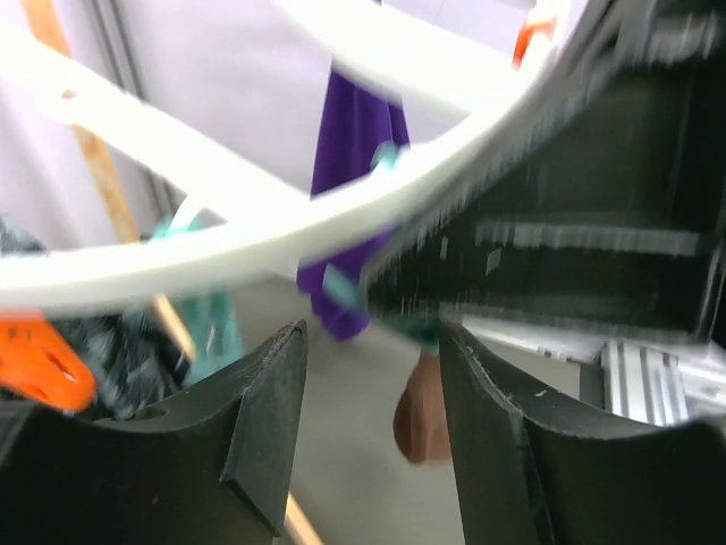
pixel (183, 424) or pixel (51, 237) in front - pixel (183, 424)
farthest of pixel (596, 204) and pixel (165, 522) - pixel (596, 204)
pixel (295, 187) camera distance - 0.633 m
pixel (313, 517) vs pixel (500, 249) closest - pixel (500, 249)
